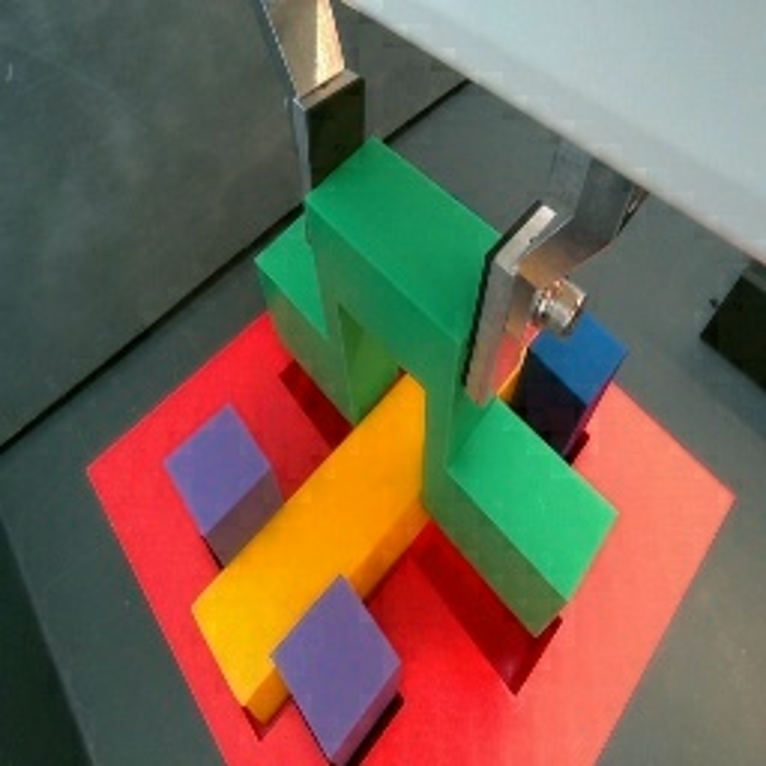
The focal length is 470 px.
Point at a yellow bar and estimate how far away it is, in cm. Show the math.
Pixel: (360, 510)
Endpoints: (283, 507), (376, 582)
Size in the image = √((376 - 283)² + (582 - 507)²) = 119 px
Actual size ≈ 4.8 cm
Depth = focal length × actual size / size in the image = 470 × 4.8 / 119 = 19.0 cm
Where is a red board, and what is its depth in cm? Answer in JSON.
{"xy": [456, 707], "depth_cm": 19.0}
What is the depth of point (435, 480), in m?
0.188
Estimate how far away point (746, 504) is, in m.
0.280
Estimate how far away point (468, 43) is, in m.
0.071
